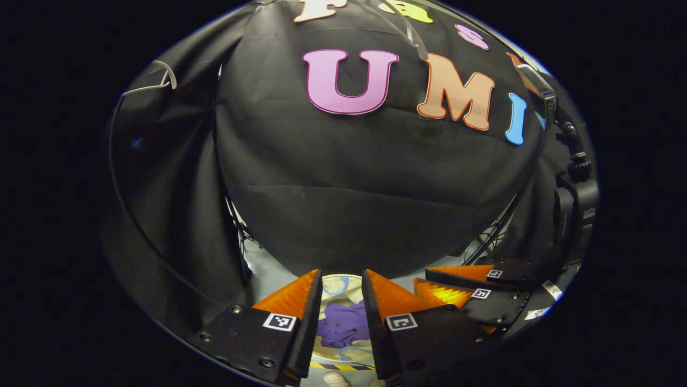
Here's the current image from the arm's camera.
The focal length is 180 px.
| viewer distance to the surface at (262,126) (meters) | 0.455 |
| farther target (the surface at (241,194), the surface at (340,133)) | surface at (241,194) |
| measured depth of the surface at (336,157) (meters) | 0.505 |
